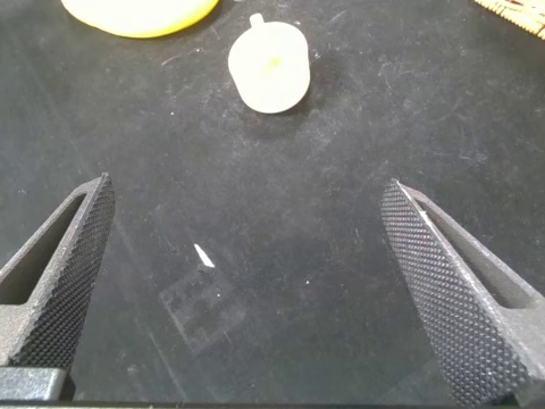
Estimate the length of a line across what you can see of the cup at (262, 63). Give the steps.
Actual size ≈ 6.3 cm
Endpoints: (228, 52), (310, 80)
Apparent size = √((310 − 228)² + (80 − 52)²) = 87 px
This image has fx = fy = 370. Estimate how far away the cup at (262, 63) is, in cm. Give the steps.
Distance from the camera = focal length × actual size / apparent size = 370 × 6.3 / 87 = 26.8 cm
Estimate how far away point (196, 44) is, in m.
0.329
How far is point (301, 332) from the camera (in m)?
0.231
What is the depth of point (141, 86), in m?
0.333
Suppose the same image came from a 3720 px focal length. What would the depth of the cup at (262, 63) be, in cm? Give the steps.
Distance from the camera = focal length × actual size / apparent size = 3720 × 6.3 / 87 = 269.4 cm
